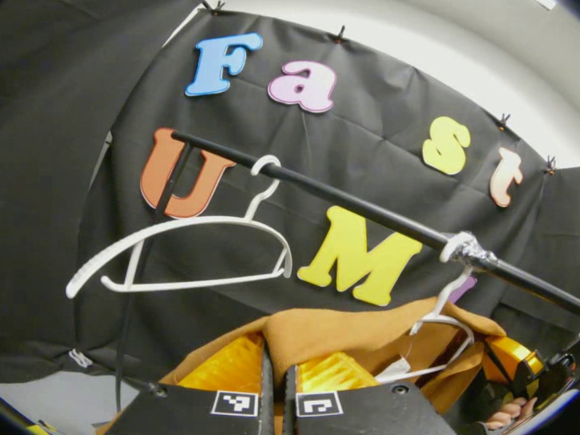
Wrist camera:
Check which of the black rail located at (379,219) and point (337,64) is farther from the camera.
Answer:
Point (337,64) is farther.
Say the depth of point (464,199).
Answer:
Depth: 70.8 cm.
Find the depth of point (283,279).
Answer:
I'd say 73.1 cm.
